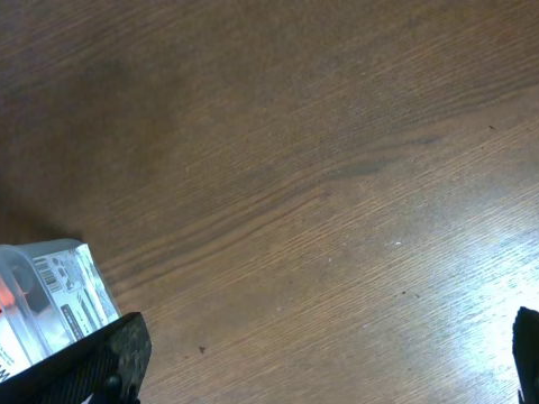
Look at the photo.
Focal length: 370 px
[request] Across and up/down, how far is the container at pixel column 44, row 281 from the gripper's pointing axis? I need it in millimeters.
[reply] Left 161 millimetres and down 60 millimetres.
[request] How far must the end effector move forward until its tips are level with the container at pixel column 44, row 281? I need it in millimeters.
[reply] 100 millimetres.
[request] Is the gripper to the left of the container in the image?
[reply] No.
